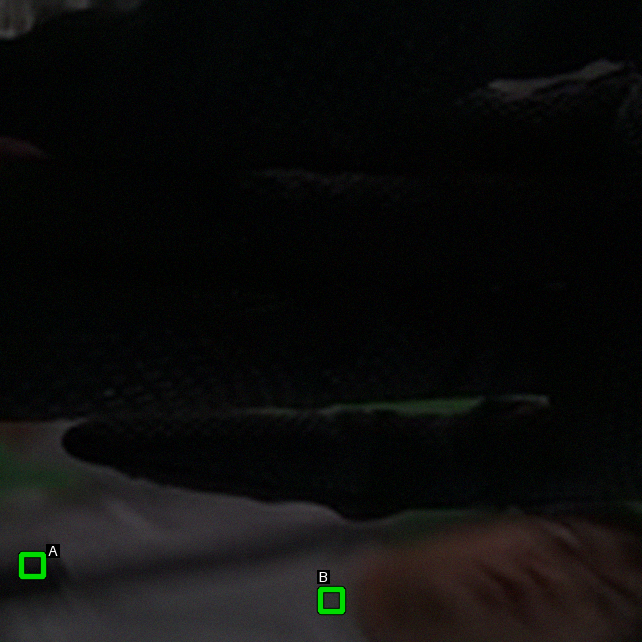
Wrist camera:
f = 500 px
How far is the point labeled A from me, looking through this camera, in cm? ~33.2 centimetres
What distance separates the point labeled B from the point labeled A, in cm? ~35.7 centimetres
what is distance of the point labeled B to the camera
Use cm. ~61.8 centimetres
